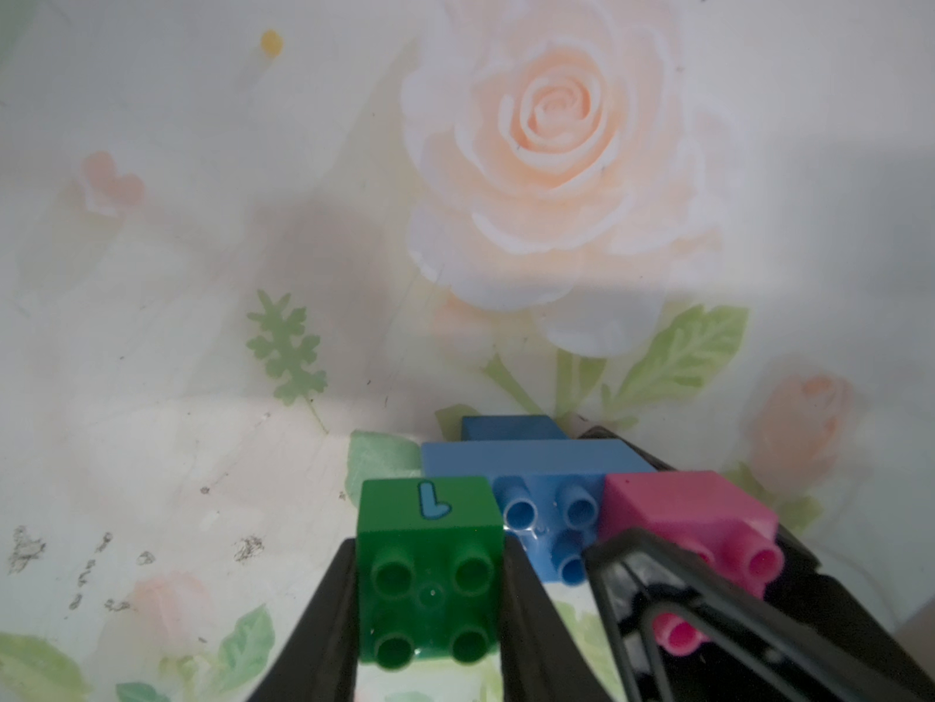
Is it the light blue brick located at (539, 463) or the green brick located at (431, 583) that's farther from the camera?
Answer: Probably the light blue brick.
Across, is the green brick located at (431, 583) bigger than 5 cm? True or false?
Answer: false
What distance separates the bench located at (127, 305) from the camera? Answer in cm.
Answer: Maybe 12.6 cm.
